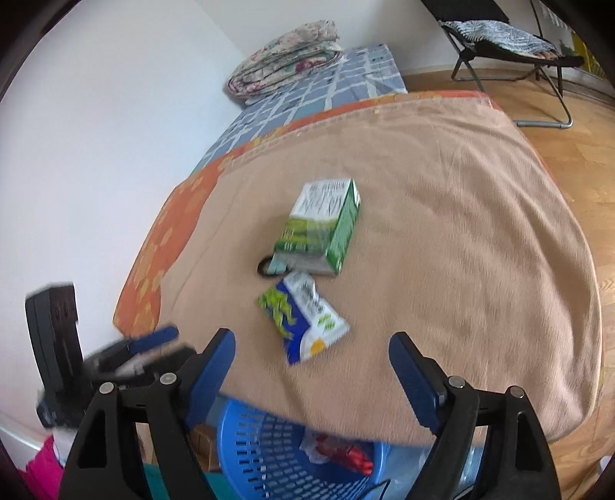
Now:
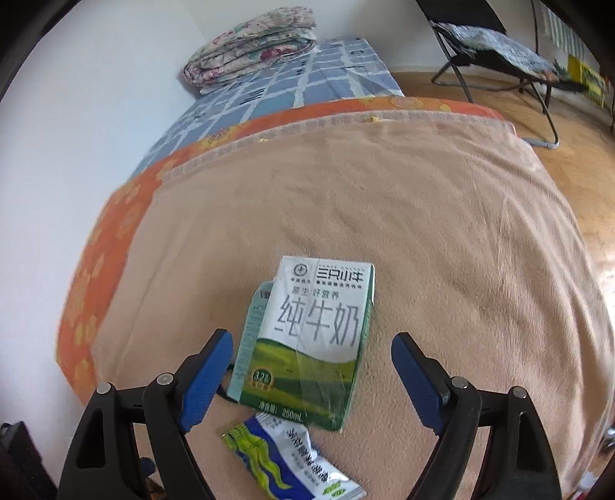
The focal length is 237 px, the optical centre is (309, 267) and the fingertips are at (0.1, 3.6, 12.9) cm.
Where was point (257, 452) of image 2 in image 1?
[279, 302]
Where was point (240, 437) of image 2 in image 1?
[270, 296]
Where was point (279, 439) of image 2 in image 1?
[296, 290]
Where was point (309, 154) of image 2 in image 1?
[330, 140]
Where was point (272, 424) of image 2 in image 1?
[293, 280]
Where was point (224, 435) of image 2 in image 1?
[259, 298]
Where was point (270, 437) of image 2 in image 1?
[290, 291]
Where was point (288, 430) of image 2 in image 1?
[302, 283]
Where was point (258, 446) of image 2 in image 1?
[280, 298]
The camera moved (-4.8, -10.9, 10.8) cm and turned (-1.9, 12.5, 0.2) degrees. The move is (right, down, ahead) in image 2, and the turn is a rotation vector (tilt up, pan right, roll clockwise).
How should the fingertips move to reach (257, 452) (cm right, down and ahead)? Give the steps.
In image 1: (279, 302)
Lens distortion: too large to triangulate
Estimated depth: about 13.4 cm
Right of the camera: about -3.9 cm
Down from the camera: about 13.8 cm
Offset = (right, down, depth) - fingertips = (-3.9, 13.8, 13.4) - (0.1, 3.6, 12.9) = (-4.0, 10.2, 0.5) cm
Between the fingers? no
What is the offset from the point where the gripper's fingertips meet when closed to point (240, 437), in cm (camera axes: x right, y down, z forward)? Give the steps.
In image 1: (270, 296)
Lens distortion: too large to triangulate
Estimated depth: about 14.4 cm
Right of the camera: about -5.4 cm
Down from the camera: about 13.4 cm
Offset = (right, down, depth) - fingertips = (-5.4, 13.4, 14.4) - (0.1, 3.6, 12.9) = (-5.5, 9.8, 1.5) cm
Between the fingers? no
